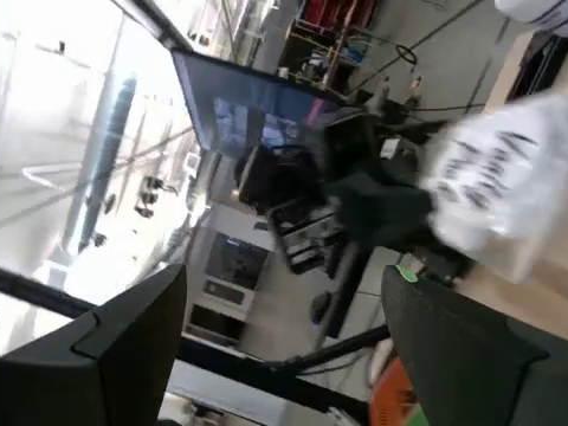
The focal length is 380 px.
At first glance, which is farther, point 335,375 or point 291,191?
point 335,375

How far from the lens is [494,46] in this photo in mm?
2897

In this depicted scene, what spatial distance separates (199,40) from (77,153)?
75.66 inches

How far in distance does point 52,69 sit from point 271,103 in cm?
302.4

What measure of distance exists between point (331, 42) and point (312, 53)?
297 mm

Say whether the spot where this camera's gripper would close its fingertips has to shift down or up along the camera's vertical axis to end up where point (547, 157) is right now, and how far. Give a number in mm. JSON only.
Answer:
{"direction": "up", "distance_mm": 47}

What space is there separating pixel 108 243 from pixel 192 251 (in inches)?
44.21

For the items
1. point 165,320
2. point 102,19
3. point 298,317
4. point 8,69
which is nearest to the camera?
point 165,320

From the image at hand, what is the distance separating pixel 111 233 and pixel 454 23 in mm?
4302

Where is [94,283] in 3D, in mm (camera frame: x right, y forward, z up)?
(-2182, 4212, -809)

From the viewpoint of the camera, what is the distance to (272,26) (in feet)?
16.654

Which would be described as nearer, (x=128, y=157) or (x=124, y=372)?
(x=124, y=372)

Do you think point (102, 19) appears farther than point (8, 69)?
Yes

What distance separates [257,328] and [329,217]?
16.106 feet

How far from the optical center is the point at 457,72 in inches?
131.61

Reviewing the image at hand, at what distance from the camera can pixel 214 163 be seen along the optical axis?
17.022 feet

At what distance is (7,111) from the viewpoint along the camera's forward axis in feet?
9.146

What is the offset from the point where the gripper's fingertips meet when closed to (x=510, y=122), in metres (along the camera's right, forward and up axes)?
(0.121, 0.109, 0.068)

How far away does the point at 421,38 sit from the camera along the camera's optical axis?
454.7cm

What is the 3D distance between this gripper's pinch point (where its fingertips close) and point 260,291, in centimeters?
505.6

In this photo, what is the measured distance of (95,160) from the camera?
3.747 m

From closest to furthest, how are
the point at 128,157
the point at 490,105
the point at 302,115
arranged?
1. the point at 490,105
2. the point at 302,115
3. the point at 128,157

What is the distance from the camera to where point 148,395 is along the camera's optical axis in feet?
0.250

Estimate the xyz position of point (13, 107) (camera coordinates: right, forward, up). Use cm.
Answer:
(-213.0, 282.8, 83.6)

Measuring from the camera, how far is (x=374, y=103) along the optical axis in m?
1.122

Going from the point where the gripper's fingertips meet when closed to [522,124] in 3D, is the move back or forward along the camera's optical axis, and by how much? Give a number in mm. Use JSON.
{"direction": "forward", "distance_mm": 104}

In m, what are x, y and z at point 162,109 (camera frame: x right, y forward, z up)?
(-1.546, 4.762, 1.315)
